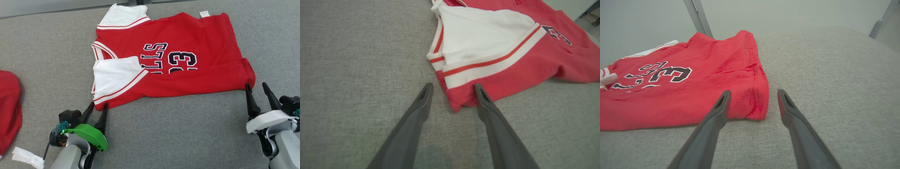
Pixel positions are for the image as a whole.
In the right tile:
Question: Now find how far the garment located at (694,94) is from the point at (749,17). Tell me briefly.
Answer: They're about 54.4 centimeters apart.

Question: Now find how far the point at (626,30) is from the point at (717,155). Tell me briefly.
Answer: They're about 88.4 centimeters apart.

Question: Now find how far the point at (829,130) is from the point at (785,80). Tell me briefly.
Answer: They're about 8.6 centimeters apart.

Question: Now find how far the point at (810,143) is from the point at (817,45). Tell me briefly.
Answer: They're about 24.6 centimeters apart.

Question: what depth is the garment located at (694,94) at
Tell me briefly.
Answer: Around 16.5 centimeters.

